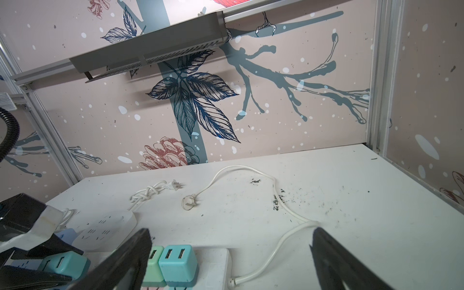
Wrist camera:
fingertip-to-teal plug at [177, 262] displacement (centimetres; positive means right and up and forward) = -7, -13, 6
